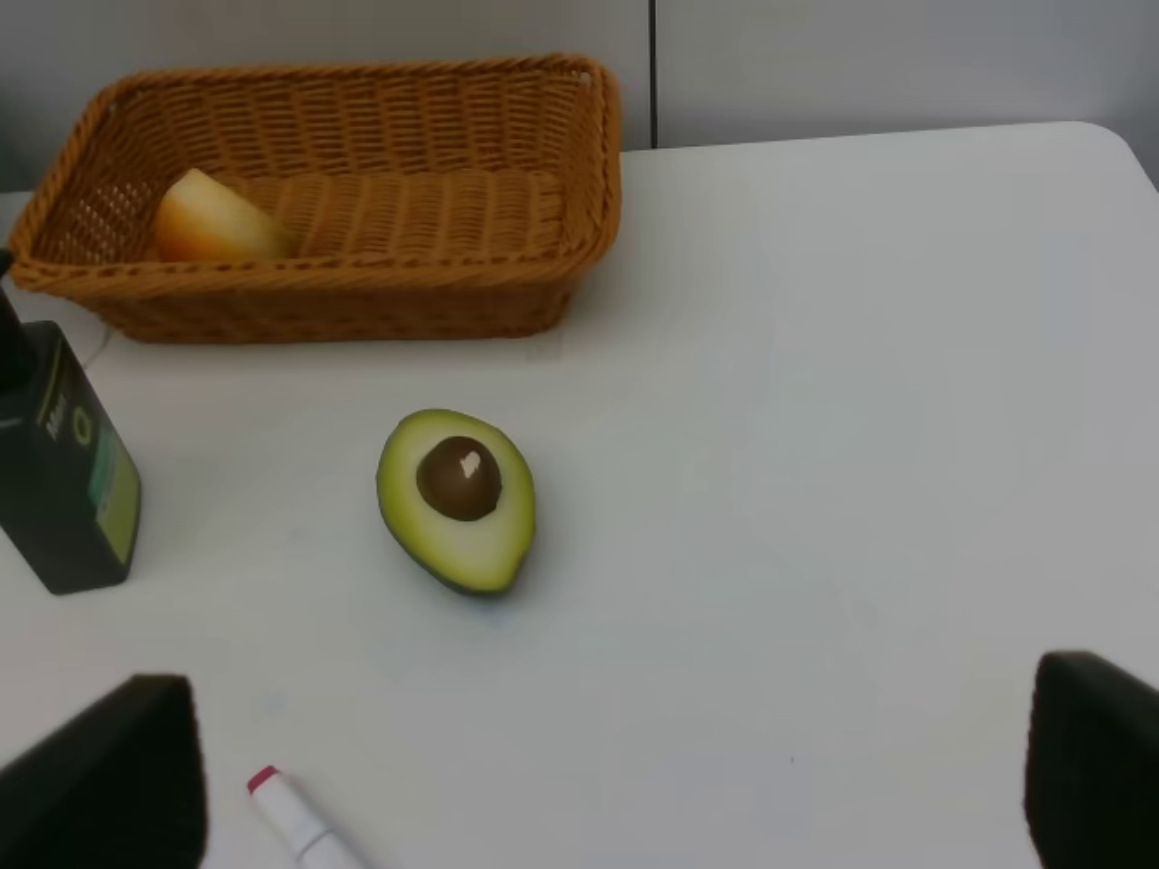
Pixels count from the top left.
[request] False or true: from the camera, it is false that the halved avocado is left of the bottle @ (69, 480)?
[reply] true
[request] Viewing this image upside down (turned, not mirrored), which side of the bottle @ (69, 480) is the halved avocado on, left or right?
[reply] left
